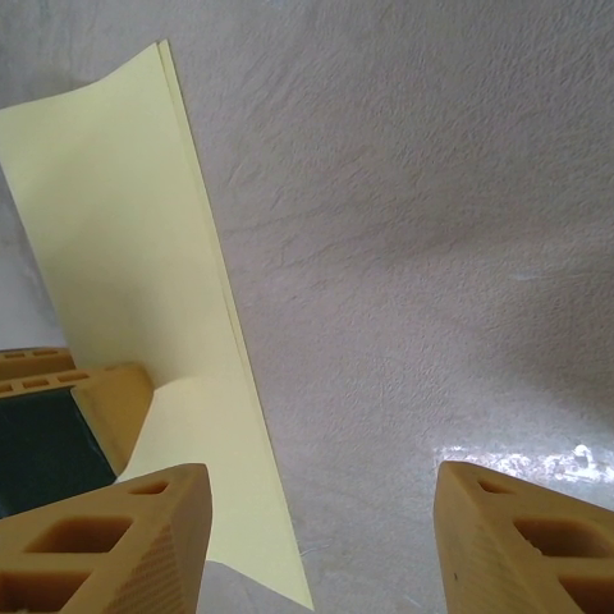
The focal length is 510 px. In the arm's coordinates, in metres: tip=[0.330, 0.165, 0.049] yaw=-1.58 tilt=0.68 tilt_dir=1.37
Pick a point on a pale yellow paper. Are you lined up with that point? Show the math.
Pale yellow paper: at (100, 163)
Going straight down, the gripper lands at: (425, 400)
Error right in the image: about -0.134 m
Error up in the image: about 0.051 m
Image right, in the arm's axes = (cos(yaw), sin(yaw)) = (cos(-1.58), sin(-1.58)) = (-0.009, -1.000)
Image up, in the arm's axes = (-sin(yaw), cos(yaw)) = (1.000, -0.009)
Move = error right * image right + error up * image up = -0.134 * (-0.009, -1.000) + 0.051 * (1.000, -0.009) = (0.052, 0.134) m
Target = tip + move = (0.330, 0.165) + (0.052, 0.134) = (0.382, 0.299) m
Distance to move = sqrt(0.052^2 + 0.134^2) = 0.144 m
Lined up (within 0.02 m)? 0.144 >= 0.02, so no
